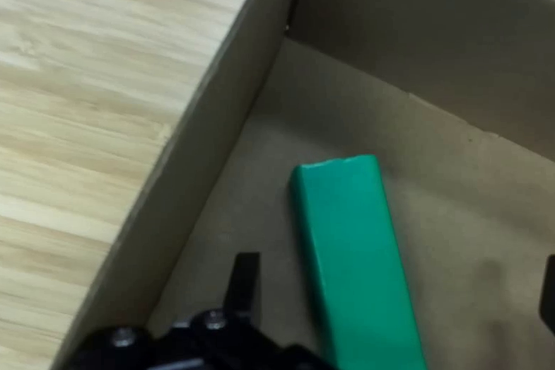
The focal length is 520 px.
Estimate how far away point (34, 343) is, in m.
0.16
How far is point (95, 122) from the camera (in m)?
0.17
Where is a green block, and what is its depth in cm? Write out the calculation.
Pixel: (362, 300)
Endpoints: (313, 285), (401, 265)
Size in pixels = sqrt((401 - 313)**2 + (285 - 265)**2) = 90 px
Real size ~ 2.9 cm
Depth = focal length * real size / size in pixels = 520 * 2.9 / 90 = 16.8 cm
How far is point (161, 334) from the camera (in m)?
0.16
